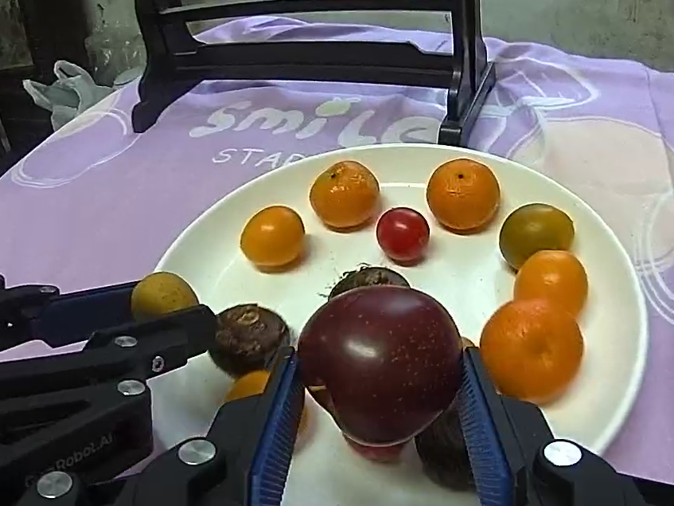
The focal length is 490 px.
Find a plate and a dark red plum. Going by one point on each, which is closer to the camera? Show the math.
Plate: at (618, 331), depth ≈ 20.9 cm
Dark red plum: at (379, 367), depth ≈ 10.0 cm
Compare the depths: 10.0 < 20.9
Answer: dark red plum
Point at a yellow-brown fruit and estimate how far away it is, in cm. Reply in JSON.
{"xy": [162, 296], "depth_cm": 16.8}
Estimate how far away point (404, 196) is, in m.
0.322
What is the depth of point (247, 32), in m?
0.602
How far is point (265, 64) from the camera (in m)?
0.469
